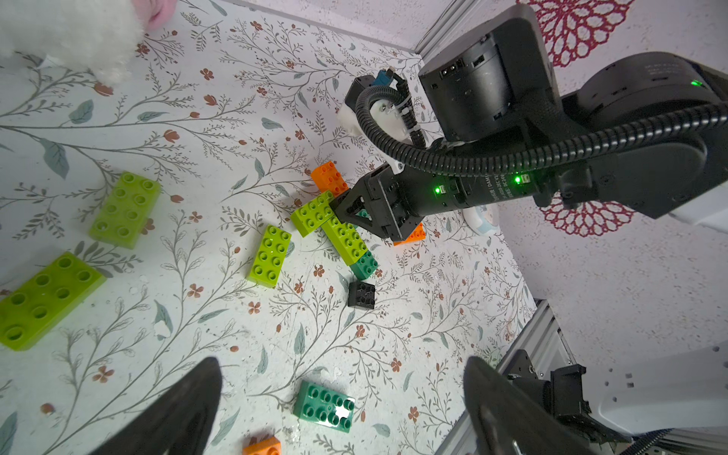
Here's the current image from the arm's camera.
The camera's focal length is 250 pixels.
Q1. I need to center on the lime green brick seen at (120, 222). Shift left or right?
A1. Going by the photo, left.

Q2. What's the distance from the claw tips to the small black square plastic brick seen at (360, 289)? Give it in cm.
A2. The fingertips are 25.5 cm from the small black square plastic brick seen at (360, 289).

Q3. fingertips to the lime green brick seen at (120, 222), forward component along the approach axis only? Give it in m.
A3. About 0.152 m along the axis.

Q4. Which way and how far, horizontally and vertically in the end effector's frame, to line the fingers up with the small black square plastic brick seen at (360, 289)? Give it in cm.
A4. The in-plane displacement from the gripper axis to the small black square plastic brick seen at (360, 289) amounts to 1.9 cm to the right and 14.2 cm down.

